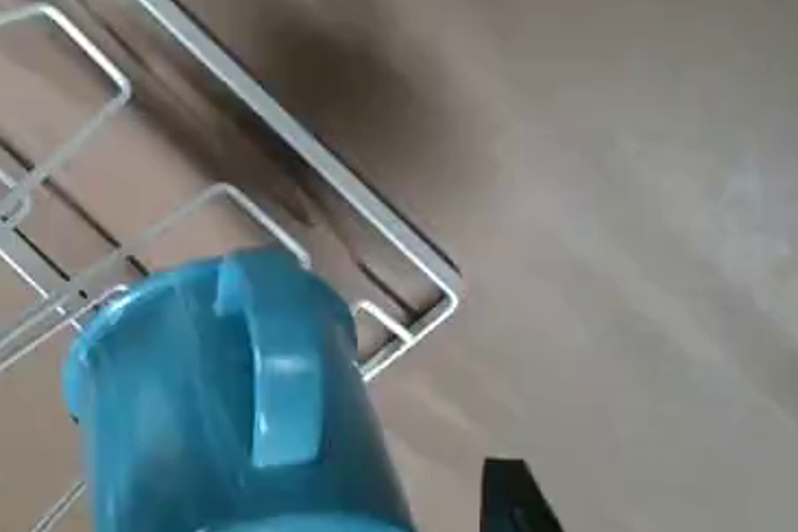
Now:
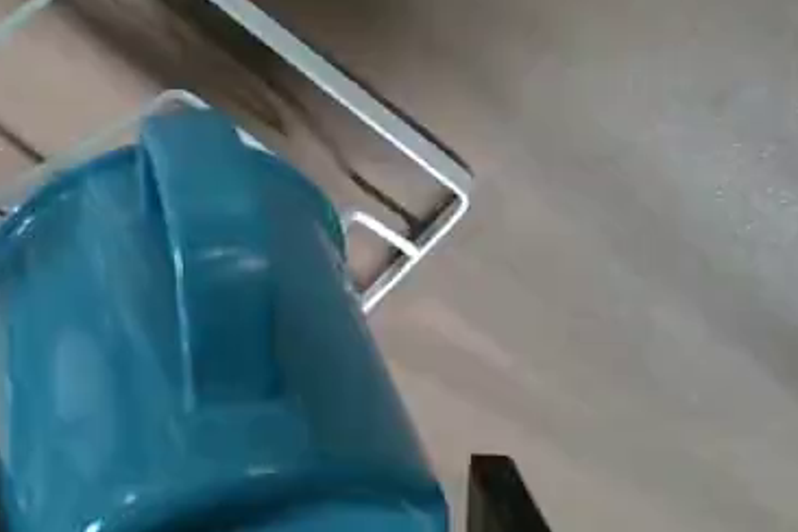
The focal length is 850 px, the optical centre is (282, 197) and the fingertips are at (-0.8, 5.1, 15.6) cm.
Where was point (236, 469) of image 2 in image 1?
[280, 512]
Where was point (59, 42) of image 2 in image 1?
[128, 132]
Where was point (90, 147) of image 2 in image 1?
[156, 234]
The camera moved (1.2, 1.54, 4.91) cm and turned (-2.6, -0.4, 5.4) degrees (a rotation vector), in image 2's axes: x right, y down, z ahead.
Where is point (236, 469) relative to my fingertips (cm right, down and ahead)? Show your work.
In image 1: (280, 512)
Lens distortion: small
Corrected for the turn = (280, 512) rotated by (2.6, 0.4, -5.4) degrees = (313, 467)
Shift in x = 313 - 236 = 77 px
Pixels from centre = 313 - 282 = 31 px
Depth = (focal length * move right - pixels from centre * move ahead) / shift = (850 * 1.2 - 31 * 4.91) / 77 = (1020 - 152.21) / 77 = 867.79 / 77 = 11.3 cm
Right of the camera = (x - centre x) * depth / focal length = (236 - 282) * 11.3 / 850 = -0.6 cm
Down from the camera = (y - centre y) * depth / focal length = (469 - 197) * 11.3 / 850 = 3.6 cm
From the fingertips = (right, down, depth) - fingertips = (-0.6, 3.6, 11.3) - (-0.8, 5.1, 15.6) = (0.2, -1.5, -4.3) cm
Would closing now pinch that exact spot? no
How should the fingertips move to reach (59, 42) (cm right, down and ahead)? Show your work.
In image 1: (128, 132)
Lens distortion: small
Corrected for the turn = (128, 132) rotated by (2.6, 0.4, -5.4) degrees = (126, 108)
Shift in x = 126 - 59 = 67 px
Pixels from centre = 126 - 282 = -156 px
Depth = (focal length * move right - pixels from centre * move ahead) / shift = (850 * 1.2 - (-156) * 4.91) / 67 = (1020 - (-765.96)) / 67 = 1785.96 / 67 = 26.7 cm
Right of the camera = (x - centre x) * depth / focal length = (59 - 282) * 26.7 / 850 = -7.0 cm
Down from the camera = (y - centre y) * depth / focal length = (42 - 197) * 26.7 / 850 = -4.9 cm
From the fingertips = (right, down, depth) - fingertips = (-7.0, -4.9, 26.7) - (-0.8, 5.1, 15.6) = (-6.2, -10.0, 11.1) cm
Would closing now pinch that exact spot? no
